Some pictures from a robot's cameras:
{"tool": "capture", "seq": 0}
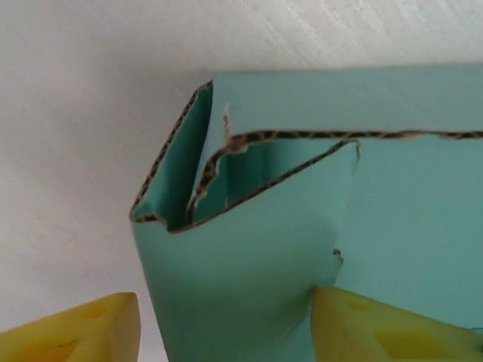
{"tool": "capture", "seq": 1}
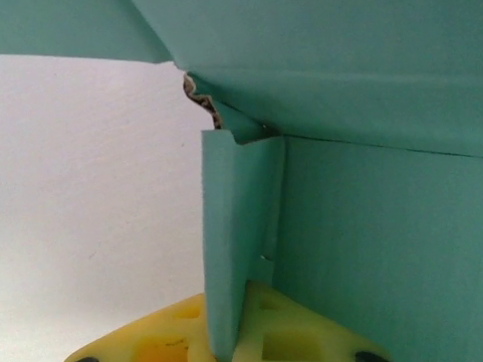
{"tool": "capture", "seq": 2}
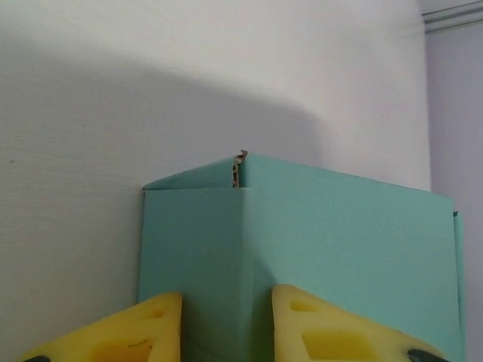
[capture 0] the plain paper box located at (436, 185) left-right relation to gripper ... Right
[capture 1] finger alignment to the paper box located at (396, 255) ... Right: 39 mm and up: 16 mm
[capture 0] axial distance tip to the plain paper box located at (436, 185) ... 34 mm
